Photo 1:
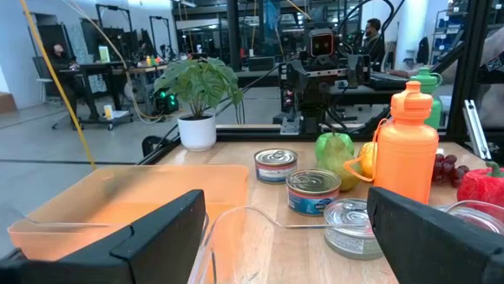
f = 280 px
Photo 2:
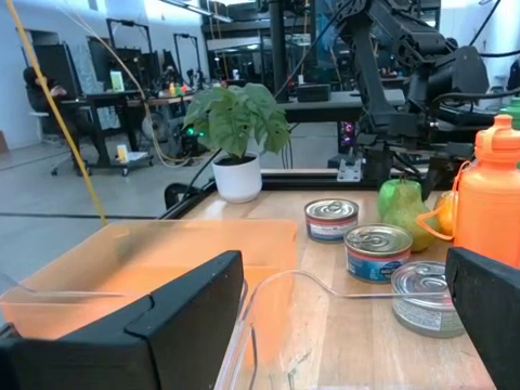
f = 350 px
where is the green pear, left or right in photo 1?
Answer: Right.
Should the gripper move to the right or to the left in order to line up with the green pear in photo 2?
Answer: Right.
